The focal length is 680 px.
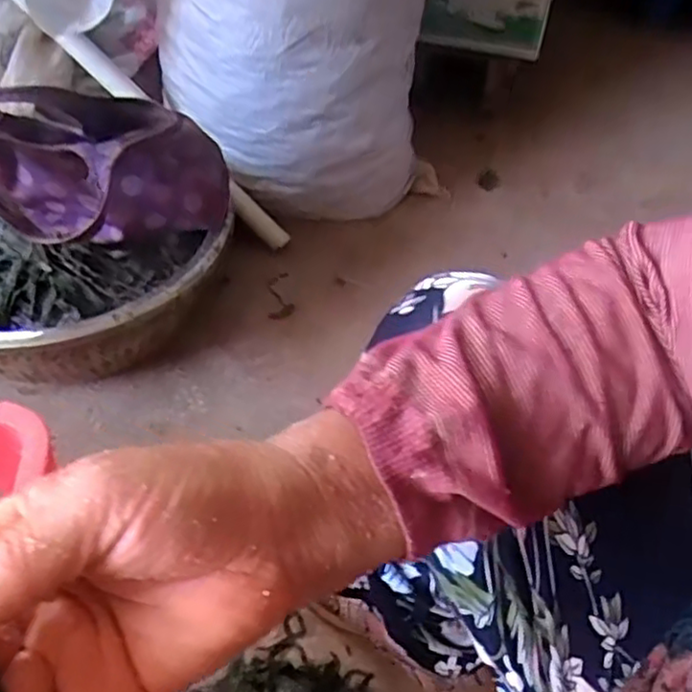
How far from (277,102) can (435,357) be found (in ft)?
2.540

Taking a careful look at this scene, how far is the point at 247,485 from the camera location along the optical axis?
0.209m

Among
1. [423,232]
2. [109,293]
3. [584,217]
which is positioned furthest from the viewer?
[584,217]

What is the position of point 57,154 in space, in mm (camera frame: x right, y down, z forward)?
(-299, -198, 736)

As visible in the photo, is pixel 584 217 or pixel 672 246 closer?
pixel 672 246

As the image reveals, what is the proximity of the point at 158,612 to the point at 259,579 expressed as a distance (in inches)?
1.20

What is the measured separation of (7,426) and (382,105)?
2.447 feet

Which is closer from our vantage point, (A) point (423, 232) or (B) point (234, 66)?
(B) point (234, 66)

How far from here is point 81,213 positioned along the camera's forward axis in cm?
79.0

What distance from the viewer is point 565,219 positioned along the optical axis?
126.0 centimetres

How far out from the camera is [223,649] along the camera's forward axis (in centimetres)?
20.2

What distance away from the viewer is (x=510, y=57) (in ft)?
4.056

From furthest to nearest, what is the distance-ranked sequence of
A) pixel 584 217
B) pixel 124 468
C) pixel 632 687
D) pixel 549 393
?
1. pixel 584 217
2. pixel 632 687
3. pixel 549 393
4. pixel 124 468

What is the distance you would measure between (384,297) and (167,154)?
0.381 metres

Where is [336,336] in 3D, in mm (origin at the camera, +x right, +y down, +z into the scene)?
(-12, -12, 959)

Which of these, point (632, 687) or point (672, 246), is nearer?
point (672, 246)

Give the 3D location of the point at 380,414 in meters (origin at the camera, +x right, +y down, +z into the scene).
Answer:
(0.012, 0.023, 0.231)

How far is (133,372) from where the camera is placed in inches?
34.67

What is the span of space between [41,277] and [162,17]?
456 millimetres

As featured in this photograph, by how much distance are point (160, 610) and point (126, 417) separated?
650 mm

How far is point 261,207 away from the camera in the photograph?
3.421 ft

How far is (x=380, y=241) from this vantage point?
112.6 centimetres

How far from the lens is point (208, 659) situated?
201mm
